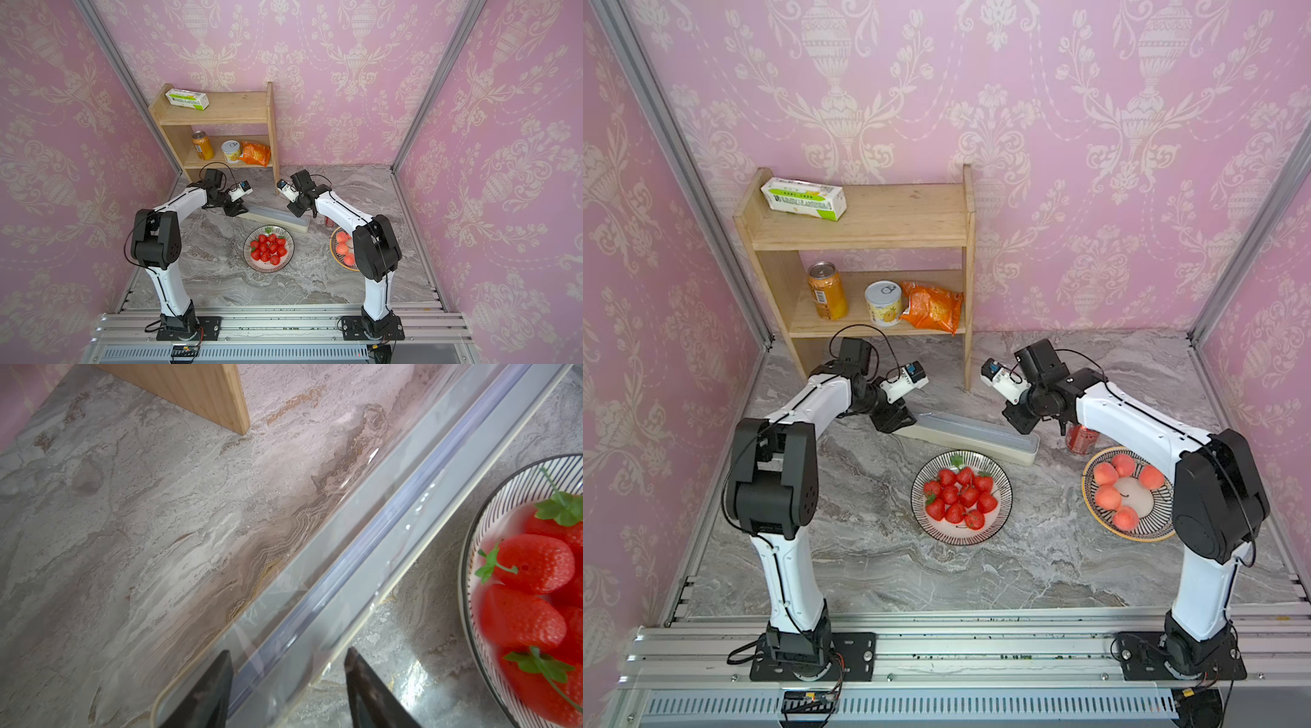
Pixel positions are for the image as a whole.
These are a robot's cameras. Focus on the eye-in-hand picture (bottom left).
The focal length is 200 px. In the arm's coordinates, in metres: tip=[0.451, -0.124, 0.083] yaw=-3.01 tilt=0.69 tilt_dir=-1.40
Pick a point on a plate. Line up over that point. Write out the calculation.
Plate: at (473, 540)
Going straight down, the gripper lands at: (292, 630)
Gap right in the image ≈ 0.121 m
Gap up in the image ≈ 0.059 m
Image right, in the arm's axes = (cos(yaw), sin(yaw)) = (cos(-3.01), sin(-3.01)) = (-0.991, -0.131)
Image up, in the arm's axes = (-sin(yaw), cos(yaw)) = (0.131, -0.991)
Move = gap right × image right + gap up × image up = 0.121 × (-0.991, -0.131) + 0.059 × (0.131, -0.991) = (-0.112, -0.074) m
Goal = tip + move = (0.451, -0.124) + (-0.112, -0.074) = (0.339, -0.198) m
Length of the move = √((-0.112)² + (-0.074)²) = 0.134 m
Already lined up (within 0.02 m)? 0.134 ≥ 0.02, so no
